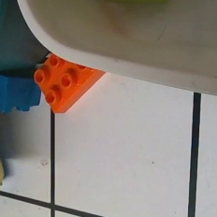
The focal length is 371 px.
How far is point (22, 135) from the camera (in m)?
0.270
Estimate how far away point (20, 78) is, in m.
0.240
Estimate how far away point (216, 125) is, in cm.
18.0
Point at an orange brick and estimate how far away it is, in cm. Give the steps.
Position in the image: (68, 81)
Endpoints: (46, 59), (82, 96)
Span in pixels = sqrt((82 - 46)^2 + (96 - 59)^2) = 52 px
True span ≈ 3.2 cm
Depth = focal length * true span / span in pixels = 371 * 3.2 / 52 = 22.8 cm
